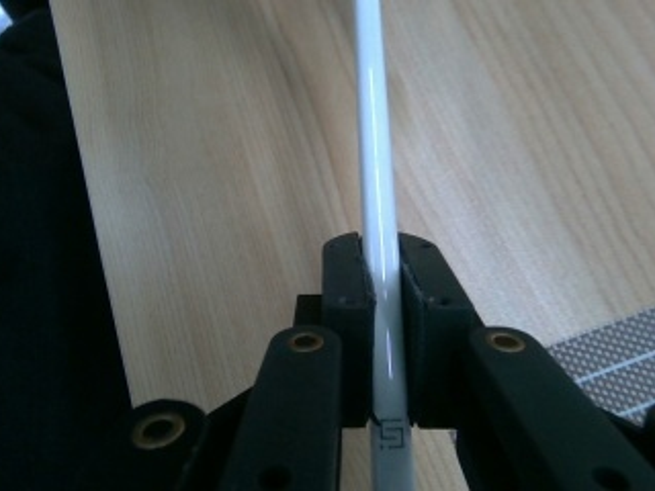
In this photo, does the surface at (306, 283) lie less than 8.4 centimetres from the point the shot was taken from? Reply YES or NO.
NO
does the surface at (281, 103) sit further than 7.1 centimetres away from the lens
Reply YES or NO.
YES
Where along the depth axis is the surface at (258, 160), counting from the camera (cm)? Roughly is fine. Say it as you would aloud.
sixteen centimetres
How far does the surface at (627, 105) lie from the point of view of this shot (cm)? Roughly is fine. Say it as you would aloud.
fifteen centimetres
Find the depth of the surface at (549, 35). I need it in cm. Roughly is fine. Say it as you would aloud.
sixteen centimetres
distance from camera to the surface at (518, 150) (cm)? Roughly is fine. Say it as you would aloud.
fifteen centimetres
